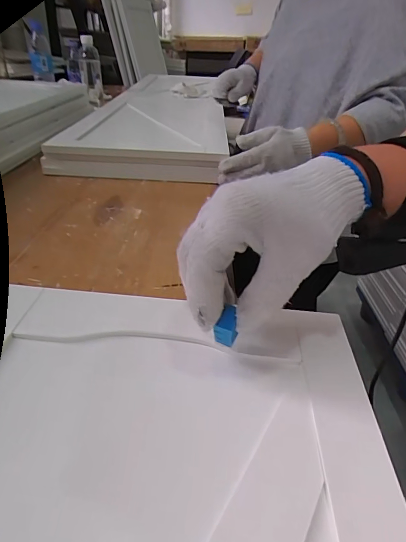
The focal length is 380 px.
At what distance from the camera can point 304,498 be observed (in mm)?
200

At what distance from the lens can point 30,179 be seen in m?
0.614

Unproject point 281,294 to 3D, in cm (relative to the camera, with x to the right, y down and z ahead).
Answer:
(4.9, 1.5, 23.6)

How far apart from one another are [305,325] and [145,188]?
0.388m

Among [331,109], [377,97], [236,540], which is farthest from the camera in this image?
[331,109]

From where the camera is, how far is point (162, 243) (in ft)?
1.459

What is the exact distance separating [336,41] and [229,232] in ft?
2.208

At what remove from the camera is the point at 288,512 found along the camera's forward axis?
19.6 cm

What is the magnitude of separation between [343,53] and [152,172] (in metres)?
0.439

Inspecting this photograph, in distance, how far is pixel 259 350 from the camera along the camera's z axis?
28.1 cm

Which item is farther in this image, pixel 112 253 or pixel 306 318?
pixel 112 253

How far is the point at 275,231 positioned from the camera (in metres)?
0.222

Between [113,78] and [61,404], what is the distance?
2356 mm

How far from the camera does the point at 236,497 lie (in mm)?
201

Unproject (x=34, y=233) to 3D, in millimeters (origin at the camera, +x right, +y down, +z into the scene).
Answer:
(-201, -45, 452)

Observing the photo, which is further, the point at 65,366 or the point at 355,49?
the point at 355,49

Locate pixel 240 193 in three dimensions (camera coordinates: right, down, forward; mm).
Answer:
(23, -46, 226)

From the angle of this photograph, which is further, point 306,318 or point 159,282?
point 159,282

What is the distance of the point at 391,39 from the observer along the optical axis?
0.643m

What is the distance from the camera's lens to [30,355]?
27.7cm

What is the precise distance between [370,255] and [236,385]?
0.149 m

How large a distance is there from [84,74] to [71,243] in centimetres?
91.7

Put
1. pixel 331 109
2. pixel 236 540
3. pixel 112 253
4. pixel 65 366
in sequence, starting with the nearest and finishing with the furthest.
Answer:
pixel 236 540
pixel 65 366
pixel 112 253
pixel 331 109
